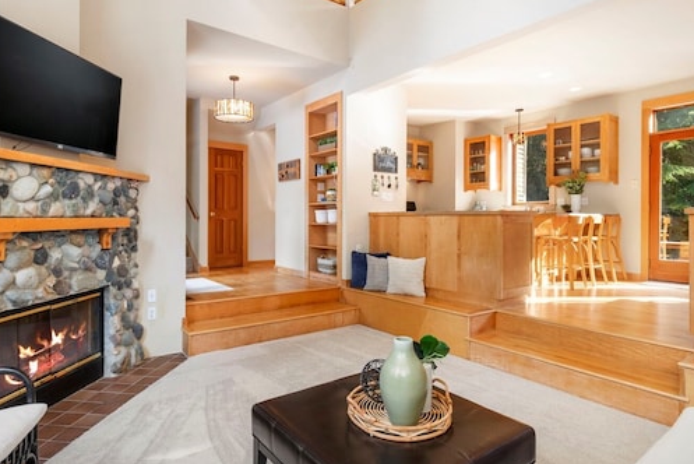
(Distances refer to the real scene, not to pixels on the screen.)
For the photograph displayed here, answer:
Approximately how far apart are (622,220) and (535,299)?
265 cm

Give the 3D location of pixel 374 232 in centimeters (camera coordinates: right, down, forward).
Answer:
(35, 0, 533)

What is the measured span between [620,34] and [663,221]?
2989mm

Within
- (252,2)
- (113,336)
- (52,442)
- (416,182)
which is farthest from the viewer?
(416,182)

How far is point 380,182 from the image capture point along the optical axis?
5.43 metres

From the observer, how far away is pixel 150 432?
2352 mm

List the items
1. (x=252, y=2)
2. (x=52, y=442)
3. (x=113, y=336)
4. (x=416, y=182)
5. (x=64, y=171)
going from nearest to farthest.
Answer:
(x=52, y=442), (x=64, y=171), (x=113, y=336), (x=252, y=2), (x=416, y=182)

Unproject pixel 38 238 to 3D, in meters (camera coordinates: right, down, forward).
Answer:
(-1.96, 0.04, 2.49)

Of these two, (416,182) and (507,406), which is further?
(416,182)

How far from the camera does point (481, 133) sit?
7760 millimetres

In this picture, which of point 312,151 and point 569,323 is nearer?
point 569,323

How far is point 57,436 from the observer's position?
7.47ft

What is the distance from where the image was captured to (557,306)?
4082 mm

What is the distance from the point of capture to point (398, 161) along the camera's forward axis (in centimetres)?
560

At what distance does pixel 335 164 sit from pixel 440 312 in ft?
7.93

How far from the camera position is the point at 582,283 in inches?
209

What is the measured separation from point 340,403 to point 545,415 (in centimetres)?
154

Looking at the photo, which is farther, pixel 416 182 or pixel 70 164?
pixel 416 182

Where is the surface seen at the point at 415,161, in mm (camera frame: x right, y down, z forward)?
(1270, -1340, 7803)

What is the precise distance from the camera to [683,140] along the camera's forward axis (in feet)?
18.2

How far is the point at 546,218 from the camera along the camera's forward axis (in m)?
5.39

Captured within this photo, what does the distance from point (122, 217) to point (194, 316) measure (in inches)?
51.0

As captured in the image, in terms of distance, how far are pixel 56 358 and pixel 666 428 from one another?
12.8 feet
